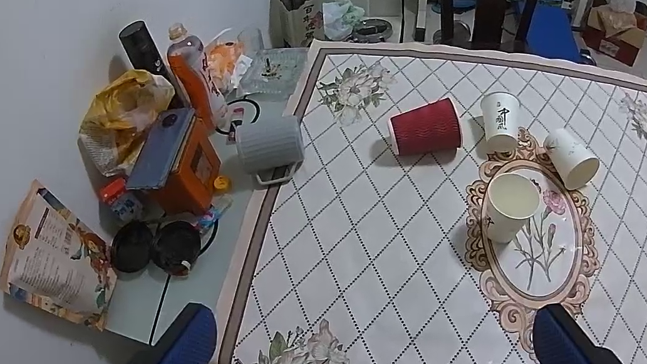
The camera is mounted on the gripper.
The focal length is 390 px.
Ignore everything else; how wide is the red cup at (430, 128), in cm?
Close to 7.2 centimetres.
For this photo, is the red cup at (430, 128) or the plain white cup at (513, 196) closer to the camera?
The plain white cup is closer to the camera.
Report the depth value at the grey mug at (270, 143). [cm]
58.4 centimetres from the camera.
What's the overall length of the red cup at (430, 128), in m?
Probably 0.111 metres.
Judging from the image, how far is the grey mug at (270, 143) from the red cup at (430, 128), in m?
About 0.250 metres apart.
